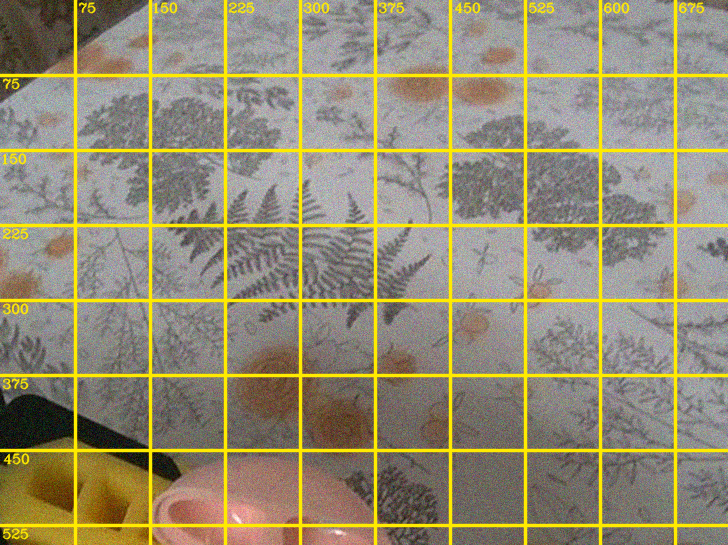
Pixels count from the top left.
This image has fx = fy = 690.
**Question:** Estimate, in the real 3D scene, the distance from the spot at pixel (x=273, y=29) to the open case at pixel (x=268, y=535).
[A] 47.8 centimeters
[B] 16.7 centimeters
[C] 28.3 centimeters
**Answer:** A

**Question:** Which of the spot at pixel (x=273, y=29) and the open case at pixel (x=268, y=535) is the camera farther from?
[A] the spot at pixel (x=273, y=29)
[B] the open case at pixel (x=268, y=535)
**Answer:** A

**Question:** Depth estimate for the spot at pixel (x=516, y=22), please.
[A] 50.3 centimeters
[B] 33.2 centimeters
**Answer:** A

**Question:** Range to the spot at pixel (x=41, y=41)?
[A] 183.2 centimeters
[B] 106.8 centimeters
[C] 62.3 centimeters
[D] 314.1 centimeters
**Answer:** C

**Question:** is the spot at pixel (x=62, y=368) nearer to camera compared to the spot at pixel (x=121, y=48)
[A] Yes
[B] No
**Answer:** A

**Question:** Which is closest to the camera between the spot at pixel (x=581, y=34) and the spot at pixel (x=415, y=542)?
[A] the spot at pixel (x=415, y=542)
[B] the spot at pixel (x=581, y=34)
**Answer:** A

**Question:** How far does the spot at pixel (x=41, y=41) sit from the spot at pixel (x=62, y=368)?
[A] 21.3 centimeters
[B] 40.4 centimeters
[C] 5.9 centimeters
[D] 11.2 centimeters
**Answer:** B

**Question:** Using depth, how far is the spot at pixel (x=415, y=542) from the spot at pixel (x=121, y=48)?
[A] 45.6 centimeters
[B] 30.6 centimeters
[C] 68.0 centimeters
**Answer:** A

